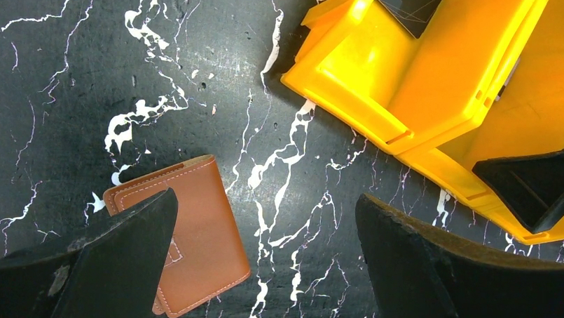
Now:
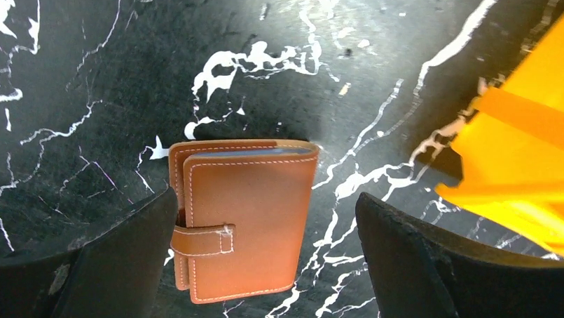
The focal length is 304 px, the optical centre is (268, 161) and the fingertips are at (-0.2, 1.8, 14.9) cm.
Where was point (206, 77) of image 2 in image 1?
[112, 137]
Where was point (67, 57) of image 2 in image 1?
[6, 159]
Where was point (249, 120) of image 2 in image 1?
[156, 155]
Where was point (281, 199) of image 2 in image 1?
[201, 201]
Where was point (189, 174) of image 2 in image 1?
[121, 206]
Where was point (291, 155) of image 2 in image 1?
[193, 165]
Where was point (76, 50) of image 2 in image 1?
[12, 152]
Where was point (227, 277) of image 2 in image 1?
[189, 283]
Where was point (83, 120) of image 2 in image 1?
[31, 201]
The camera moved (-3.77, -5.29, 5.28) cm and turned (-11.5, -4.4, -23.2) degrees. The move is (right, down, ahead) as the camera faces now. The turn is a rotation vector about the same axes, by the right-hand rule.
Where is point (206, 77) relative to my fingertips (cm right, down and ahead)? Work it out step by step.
Match in image 1: (112, 137)
Lens distortion: small
With the camera's turn undone = (112, 137) rotated by (11.5, 4.4, 23.2) degrees = (167, 20)
Shift in y = 20 - 77 = -57 px
Pixels from centre = 20 - 161 = -141 px
Depth = (focal length * move down - pixels from centre * move ahead) / shift = (304 * (-5.29) - (-141) * 5.28) / (-57) = (-1608.16 - (-744.48)) / (-57) = -863.68 / (-57) = 15.2 cm
Right of the camera = (x - centre x) * depth / focal length = (206 - 268) * 15.2 / 304 = -3.1 cm
Down from the camera = (y - centre y) * depth / focal length = (77 - 161) * 15.2 / 304 = -4.2 cm
From the fingertips = (right, down, depth) - fingertips = (-3.1, -4.2, 15.2) - (-0.2, 1.8, 14.9) = (-2.9, -6.0, 0.3) cm
Would the fingertips close on that exact spot? no
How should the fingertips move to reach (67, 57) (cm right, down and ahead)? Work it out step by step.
Match in image 1: (6, 159)
Lens distortion: small
With the camera's turn undone = (6, 159) rotated by (11.5, 4.4, 23.2) degrees = (64, 1)
Shift in y = 1 - 57 = -56 px
Pixels from centre = 1 - 161 = -160 px
Depth = (focal length * move down - pixels from centre * move ahead) / shift = (304 * (-5.29) - (-160) * 5.28) / (-56) = (-1608.16 - (-844.8)) / (-56) = -763.36 / (-56) = 13.6 cm
Right of the camera = (x - centre x) * depth / focal length = (67 - 268) * 13.6 / 304 = -9.0 cm
Down from the camera = (y - centre y) * depth / focal length = (57 - 161) * 13.6 / 304 = -4.7 cm
From the fingertips = (right, down, depth) - fingertips = (-9.0, -4.7, 13.6) - (-0.2, 1.8, 14.9) = (-8.8, -6.5, -1.3) cm
Would the fingertips close on that exact spot? no
